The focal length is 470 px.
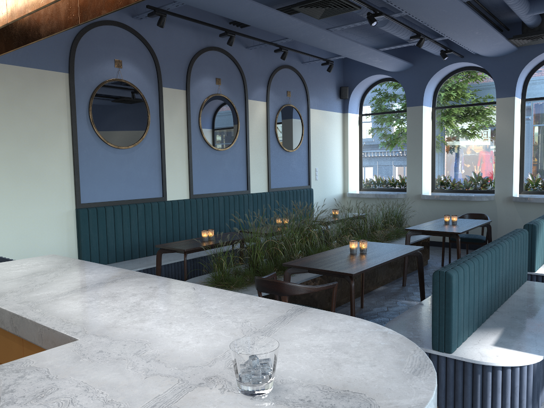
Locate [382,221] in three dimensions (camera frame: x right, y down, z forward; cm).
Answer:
(160, 26, 681)

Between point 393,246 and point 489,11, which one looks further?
point 489,11

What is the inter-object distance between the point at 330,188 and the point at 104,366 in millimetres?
8712

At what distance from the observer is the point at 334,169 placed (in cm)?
982

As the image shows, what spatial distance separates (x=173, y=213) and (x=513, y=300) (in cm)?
426

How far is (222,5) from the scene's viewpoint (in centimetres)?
525

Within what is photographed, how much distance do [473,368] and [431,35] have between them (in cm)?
652

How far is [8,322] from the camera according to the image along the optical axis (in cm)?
169

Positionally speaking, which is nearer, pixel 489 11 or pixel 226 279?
pixel 226 279

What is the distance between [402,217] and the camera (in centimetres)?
730

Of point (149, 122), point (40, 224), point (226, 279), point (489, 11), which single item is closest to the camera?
point (226, 279)

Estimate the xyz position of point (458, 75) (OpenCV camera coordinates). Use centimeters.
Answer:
(356, -245, 898)

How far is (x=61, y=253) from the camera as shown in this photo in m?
5.31

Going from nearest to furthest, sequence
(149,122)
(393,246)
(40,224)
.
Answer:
(393,246), (40,224), (149,122)

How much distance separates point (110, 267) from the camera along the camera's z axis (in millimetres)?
2385

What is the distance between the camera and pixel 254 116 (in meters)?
7.80

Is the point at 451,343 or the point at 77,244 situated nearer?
the point at 451,343

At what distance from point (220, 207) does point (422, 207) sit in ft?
13.7

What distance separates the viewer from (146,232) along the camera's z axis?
6.11 metres

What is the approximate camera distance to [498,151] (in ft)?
26.9

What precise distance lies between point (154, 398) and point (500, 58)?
868cm

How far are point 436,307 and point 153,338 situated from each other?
2002 millimetres

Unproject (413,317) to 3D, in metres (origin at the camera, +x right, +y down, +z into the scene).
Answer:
(1.05, 0.85, 3.51)
